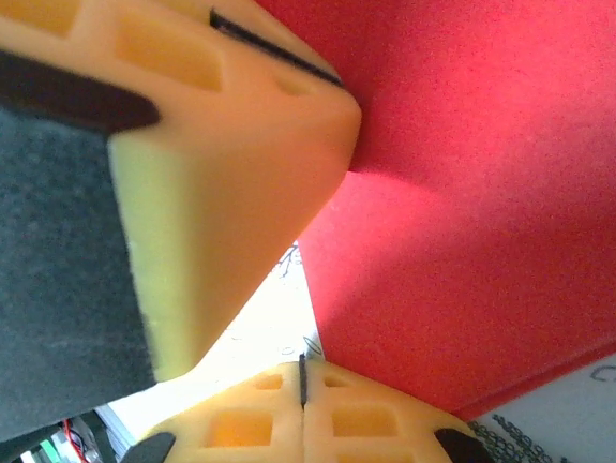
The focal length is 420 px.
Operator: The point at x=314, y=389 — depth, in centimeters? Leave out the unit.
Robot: 7.6
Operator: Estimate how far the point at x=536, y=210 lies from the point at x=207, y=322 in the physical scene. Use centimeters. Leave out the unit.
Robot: 4.0
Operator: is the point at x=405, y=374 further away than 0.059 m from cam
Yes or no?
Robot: Yes
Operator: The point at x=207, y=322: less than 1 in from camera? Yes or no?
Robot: No
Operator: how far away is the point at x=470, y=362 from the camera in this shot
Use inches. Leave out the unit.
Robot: 2.5
